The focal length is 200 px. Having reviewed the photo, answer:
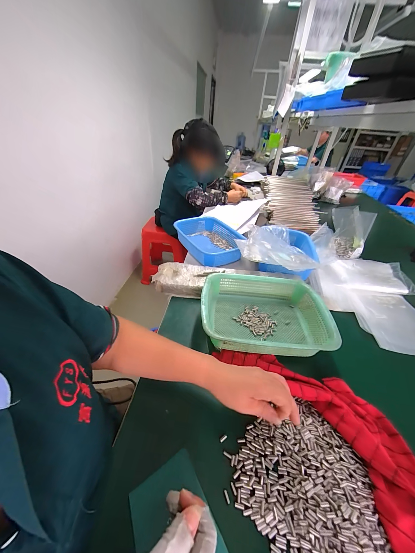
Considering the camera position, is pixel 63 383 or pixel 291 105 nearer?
pixel 63 383

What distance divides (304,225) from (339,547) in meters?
1.022

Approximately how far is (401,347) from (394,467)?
32.1 cm

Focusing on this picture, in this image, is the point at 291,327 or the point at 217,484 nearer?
the point at 217,484

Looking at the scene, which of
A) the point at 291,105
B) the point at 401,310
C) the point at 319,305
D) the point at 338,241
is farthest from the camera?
the point at 291,105

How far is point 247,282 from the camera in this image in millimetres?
570

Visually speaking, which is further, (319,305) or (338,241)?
(338,241)

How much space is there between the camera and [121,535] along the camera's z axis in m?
0.247

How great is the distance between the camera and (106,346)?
0.320m

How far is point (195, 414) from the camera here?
14.15 inches

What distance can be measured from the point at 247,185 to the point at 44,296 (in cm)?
166.0

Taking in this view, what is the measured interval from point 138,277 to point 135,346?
1.538 m

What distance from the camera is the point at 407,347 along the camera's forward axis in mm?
504

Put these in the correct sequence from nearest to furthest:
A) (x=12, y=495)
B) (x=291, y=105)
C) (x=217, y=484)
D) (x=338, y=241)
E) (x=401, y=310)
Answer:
(x=12, y=495)
(x=217, y=484)
(x=401, y=310)
(x=338, y=241)
(x=291, y=105)

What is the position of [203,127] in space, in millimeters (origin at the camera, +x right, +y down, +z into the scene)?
(-19, -745, 1001)

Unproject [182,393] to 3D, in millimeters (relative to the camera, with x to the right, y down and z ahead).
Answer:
(-48, 225, 385)

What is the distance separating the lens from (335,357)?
0.594 meters

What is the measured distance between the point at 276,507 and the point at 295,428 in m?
0.104

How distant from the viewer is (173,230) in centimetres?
141.1

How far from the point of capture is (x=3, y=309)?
0.184 metres

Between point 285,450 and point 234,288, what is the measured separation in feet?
1.173

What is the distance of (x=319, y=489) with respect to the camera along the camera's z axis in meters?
0.283

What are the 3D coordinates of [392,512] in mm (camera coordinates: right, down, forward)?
(239, 305, 258)
